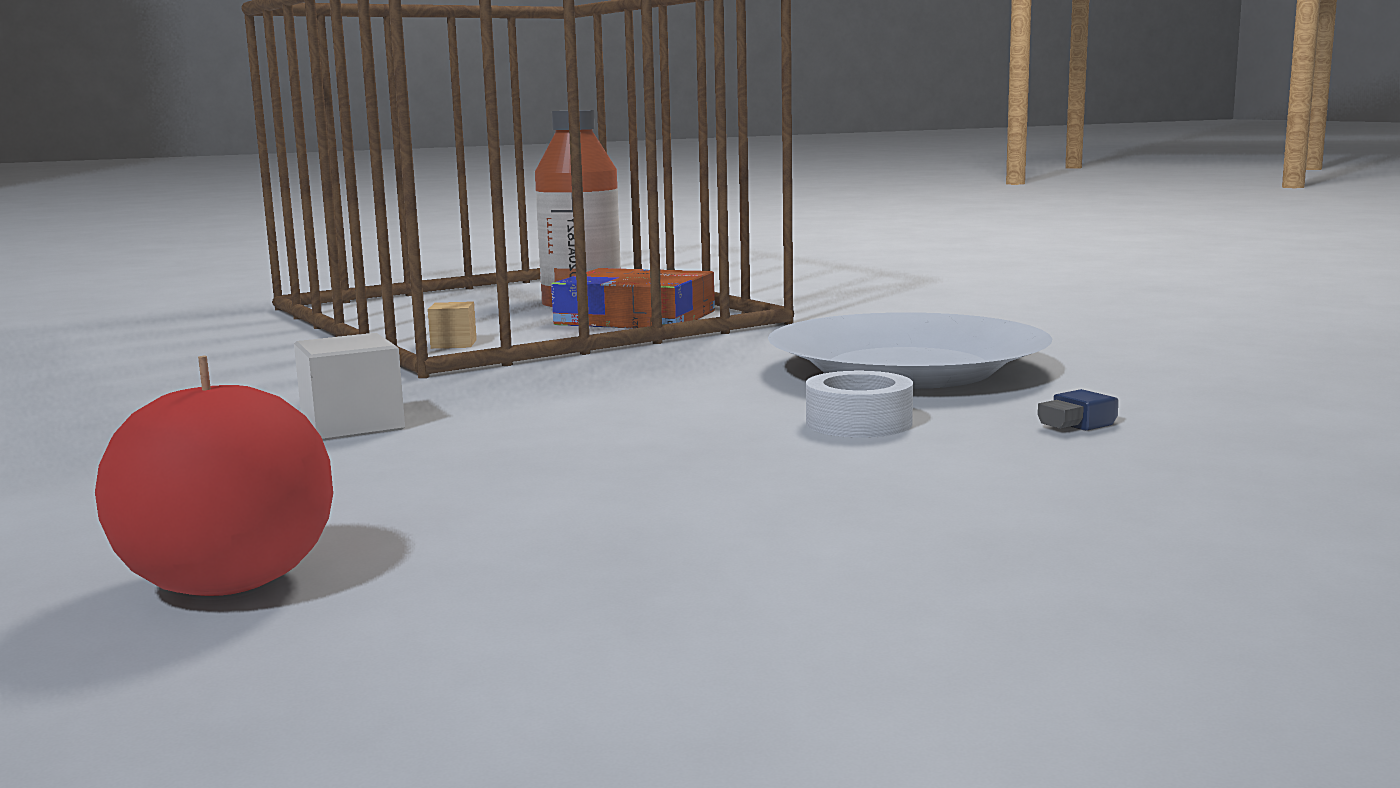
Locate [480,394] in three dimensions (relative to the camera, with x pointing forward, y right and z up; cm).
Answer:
(64.3, -11.1, 0.0)

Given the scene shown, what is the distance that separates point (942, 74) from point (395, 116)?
3630 millimetres

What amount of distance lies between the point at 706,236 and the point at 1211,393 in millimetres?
379

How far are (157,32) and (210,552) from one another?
369.3 centimetres

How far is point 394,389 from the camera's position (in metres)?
0.572

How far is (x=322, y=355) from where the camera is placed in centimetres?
55.5

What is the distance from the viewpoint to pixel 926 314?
2.411 feet

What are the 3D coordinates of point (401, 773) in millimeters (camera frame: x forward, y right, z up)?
(283, -67, -85)

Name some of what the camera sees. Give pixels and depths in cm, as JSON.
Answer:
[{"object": "plug", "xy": [1079, 410], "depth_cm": 54.4}]

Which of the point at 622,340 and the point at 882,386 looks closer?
the point at 882,386

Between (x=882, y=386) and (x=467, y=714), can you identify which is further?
(x=882, y=386)

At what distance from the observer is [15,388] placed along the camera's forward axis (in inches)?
26.94

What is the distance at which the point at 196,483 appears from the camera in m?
0.357

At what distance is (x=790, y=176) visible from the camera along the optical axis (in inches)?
31.14

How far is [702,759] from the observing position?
0.286 meters

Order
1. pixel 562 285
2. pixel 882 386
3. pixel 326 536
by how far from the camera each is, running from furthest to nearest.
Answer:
1. pixel 562 285
2. pixel 882 386
3. pixel 326 536

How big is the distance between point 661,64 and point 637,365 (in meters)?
0.288

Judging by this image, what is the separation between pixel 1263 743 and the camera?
0.287 metres
